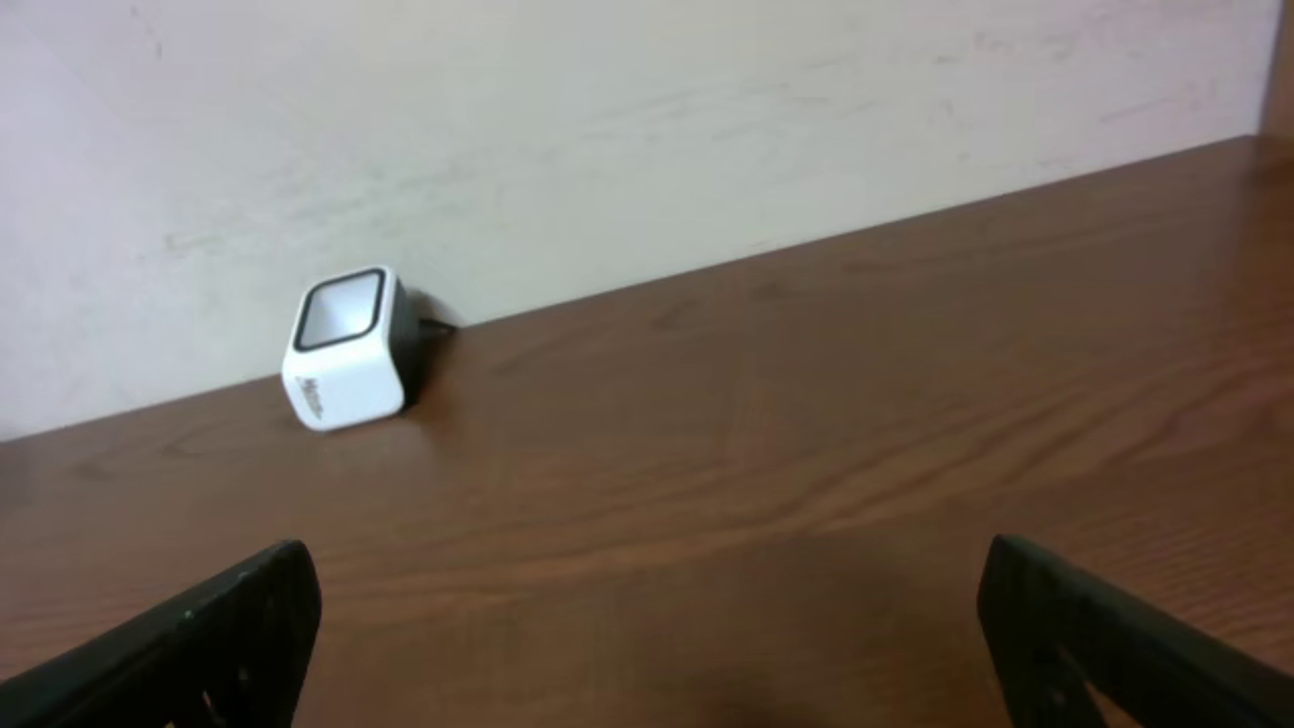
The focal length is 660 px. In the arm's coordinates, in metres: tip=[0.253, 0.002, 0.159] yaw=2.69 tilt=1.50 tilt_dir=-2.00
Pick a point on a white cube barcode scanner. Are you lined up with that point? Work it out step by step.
White cube barcode scanner: pixel (352, 360)
Going straight down, the gripper lands: below the picture
Gap right in the picture ≈ -0.247 m
Gap up in the picture ≈ 0.351 m
Picture right, in the arm's axes = (cos(yaw), sin(yaw)) = (cos(2.69), sin(2.69)) = (-0.900, 0.436)
Picture up, in the arm's axes = (-sin(yaw), cos(yaw)) = (-0.436, -0.900)
Move = gap right · picture right + gap up · picture up = -0.247 · (-0.900, 0.436) + 0.351 · (-0.436, -0.900) = (0.069, -0.424) m
Goal = tip + move = (0.253, 0.002) + (0.069, -0.424) = (0.322, -0.422) m
Distance to move = √(0.069² + (-0.424)²) = 0.430 m
Lined up (within 0.02 m)? 0.430 ≥ 0.02, so no
